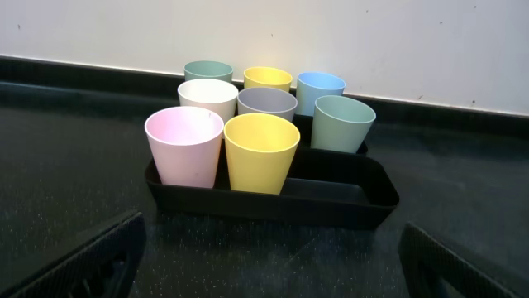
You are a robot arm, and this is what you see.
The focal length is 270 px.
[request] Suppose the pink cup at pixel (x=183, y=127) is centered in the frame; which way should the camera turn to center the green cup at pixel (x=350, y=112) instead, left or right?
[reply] right
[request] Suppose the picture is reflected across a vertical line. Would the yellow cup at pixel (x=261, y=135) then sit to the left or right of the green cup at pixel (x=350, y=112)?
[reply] right
